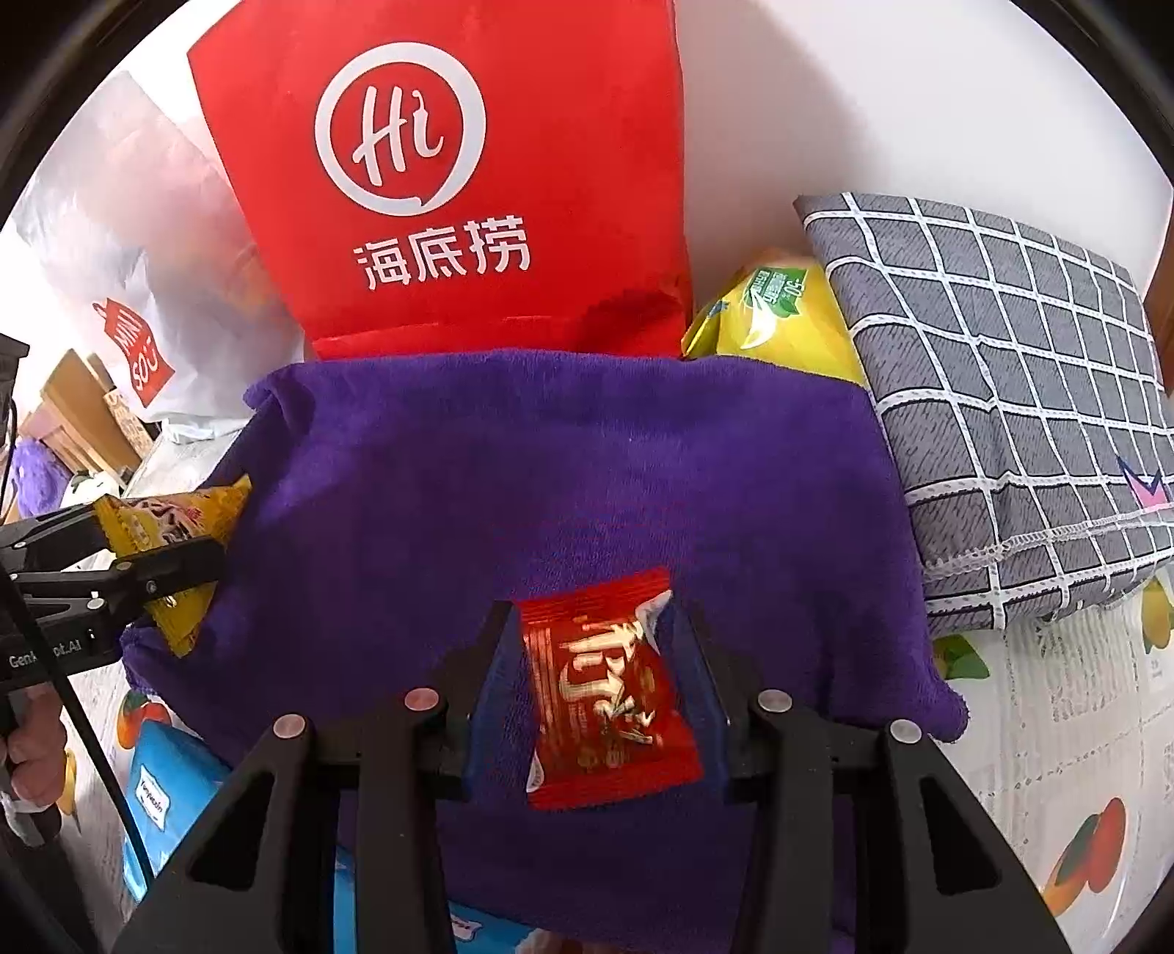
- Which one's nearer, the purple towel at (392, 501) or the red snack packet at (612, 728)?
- The red snack packet
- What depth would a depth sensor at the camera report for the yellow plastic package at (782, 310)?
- 18.8 cm
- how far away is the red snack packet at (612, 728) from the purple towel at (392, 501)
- 14.9 cm
